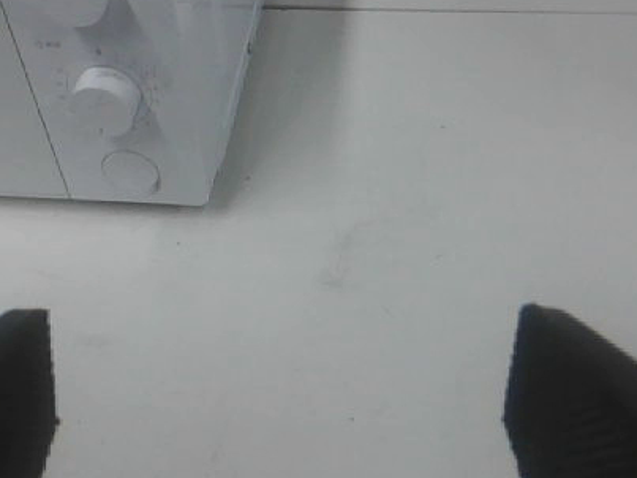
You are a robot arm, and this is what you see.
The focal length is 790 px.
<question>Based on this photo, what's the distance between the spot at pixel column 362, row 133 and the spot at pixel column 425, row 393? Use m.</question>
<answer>0.210 m</answer>
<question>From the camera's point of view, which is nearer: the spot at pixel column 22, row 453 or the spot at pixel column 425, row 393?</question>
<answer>The spot at pixel column 22, row 453 is closest.</answer>
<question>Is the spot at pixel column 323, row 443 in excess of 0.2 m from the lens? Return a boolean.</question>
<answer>true</answer>
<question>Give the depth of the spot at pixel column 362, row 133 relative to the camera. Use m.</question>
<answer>I'd estimate 0.573 m.</answer>
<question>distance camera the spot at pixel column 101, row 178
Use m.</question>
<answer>It's roughly 0.487 m from the lens.</answer>
